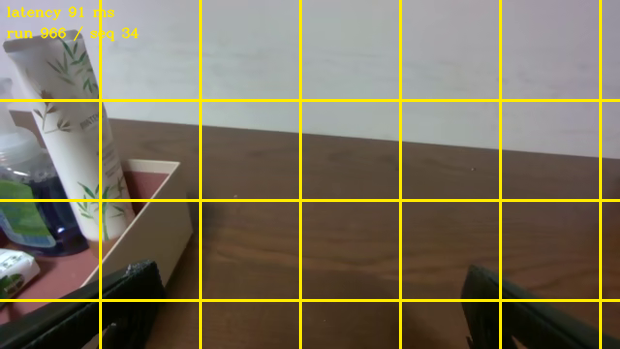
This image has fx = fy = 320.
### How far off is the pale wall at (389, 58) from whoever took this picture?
54 cm.

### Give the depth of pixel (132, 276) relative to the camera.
8 cm.

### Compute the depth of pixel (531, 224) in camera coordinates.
40 cm.

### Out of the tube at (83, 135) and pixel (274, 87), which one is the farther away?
Pixel (274, 87).

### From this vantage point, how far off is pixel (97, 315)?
7 cm.

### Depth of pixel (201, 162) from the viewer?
51 cm.

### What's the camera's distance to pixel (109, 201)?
29 cm.

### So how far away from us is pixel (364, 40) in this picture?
53 cm.

